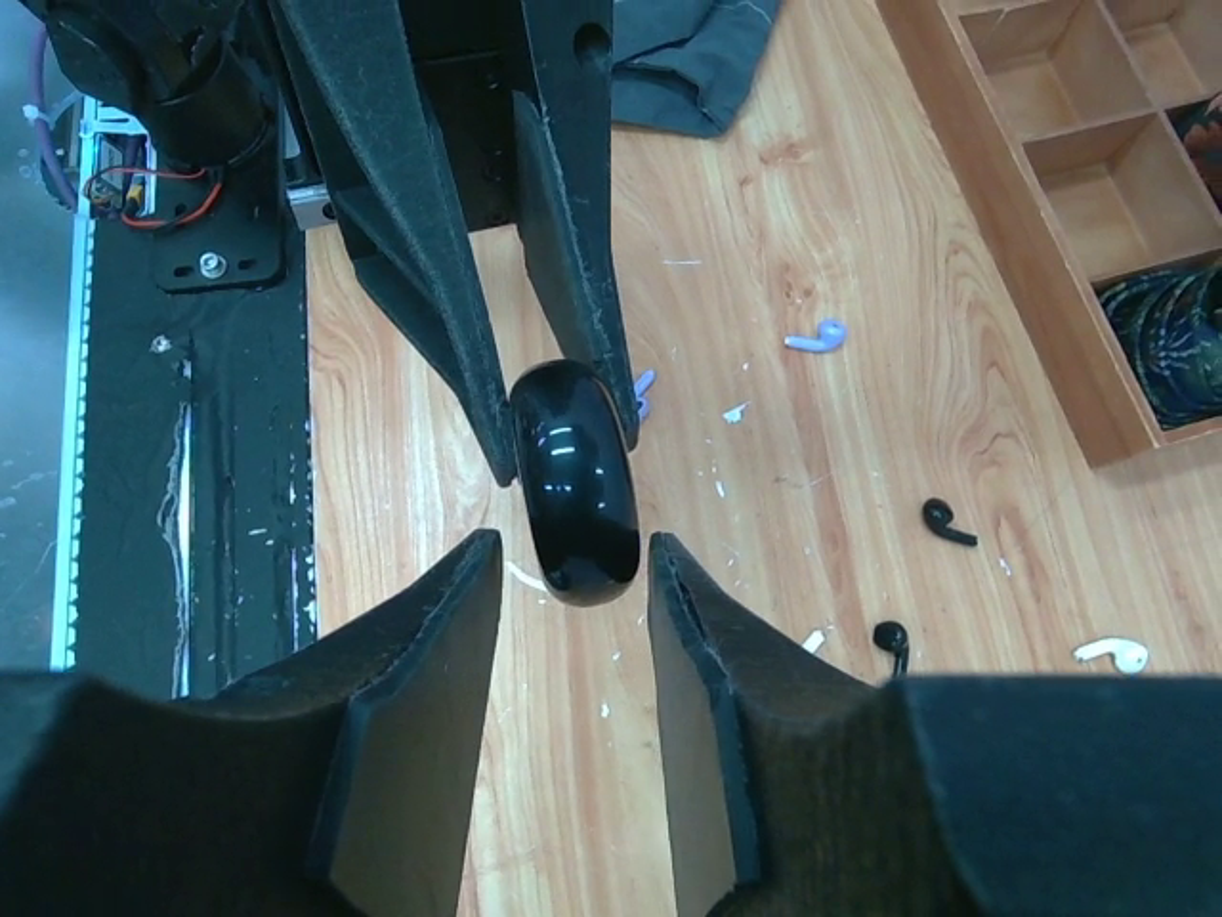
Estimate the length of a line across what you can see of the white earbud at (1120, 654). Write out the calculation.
Real span ≈ 3.0 cm
Opposite edges: (1086, 645), (1147, 662)
Span in pixels = √((1147 - 1086)² + (662 - 645)²) = 63 px
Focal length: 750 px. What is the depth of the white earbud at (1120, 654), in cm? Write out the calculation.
Distance from the camera = focal length · real span / span in pixels = 750 · 3.0 / 63 = 35.7 cm
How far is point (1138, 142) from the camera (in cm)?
41.2
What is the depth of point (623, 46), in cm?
43.5
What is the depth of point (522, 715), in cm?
36.0
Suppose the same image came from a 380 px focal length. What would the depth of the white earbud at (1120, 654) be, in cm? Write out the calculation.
Distance from the camera = focal length · real span / span in pixels = 380 · 3.0 / 63 = 18.1 cm
